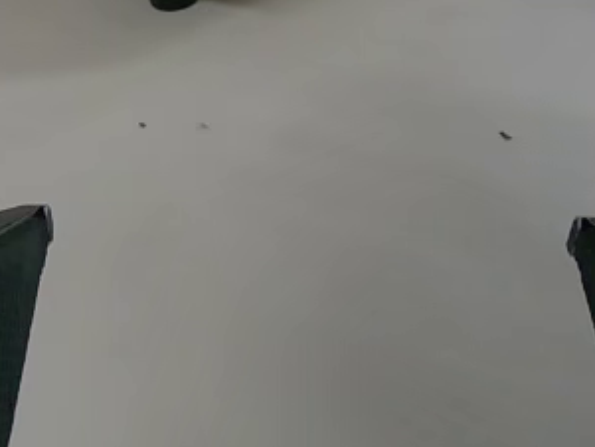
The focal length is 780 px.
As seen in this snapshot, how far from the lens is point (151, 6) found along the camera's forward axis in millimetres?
301

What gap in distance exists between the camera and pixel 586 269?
0.10 meters

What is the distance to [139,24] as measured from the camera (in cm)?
29.3

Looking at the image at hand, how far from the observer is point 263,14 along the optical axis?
0.30 m

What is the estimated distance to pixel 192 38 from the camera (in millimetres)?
286

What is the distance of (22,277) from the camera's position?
3.55 inches
